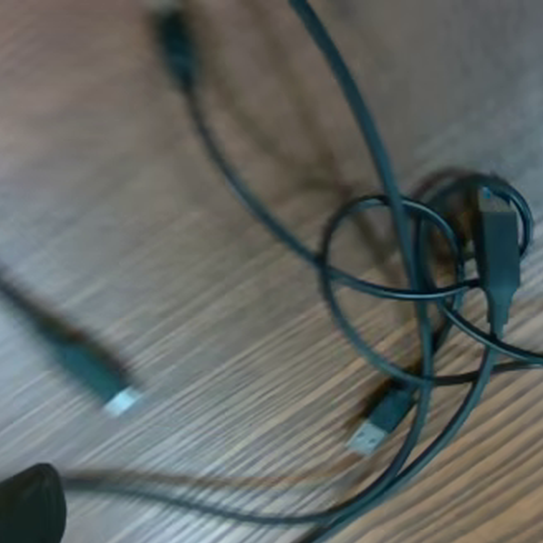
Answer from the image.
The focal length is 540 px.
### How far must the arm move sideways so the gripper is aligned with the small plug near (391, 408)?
I'd say 2.5 cm to the right.

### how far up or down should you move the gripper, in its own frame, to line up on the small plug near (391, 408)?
You'd move 5.4 cm down.

